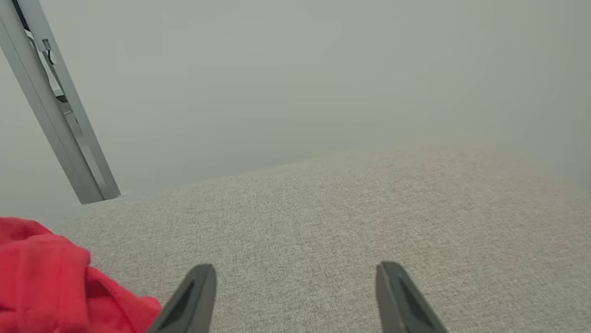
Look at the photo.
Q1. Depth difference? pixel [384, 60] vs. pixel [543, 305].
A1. 0.473 meters.

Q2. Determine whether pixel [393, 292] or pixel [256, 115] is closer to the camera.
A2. Pixel [393, 292].

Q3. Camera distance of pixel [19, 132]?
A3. 0.630 meters.

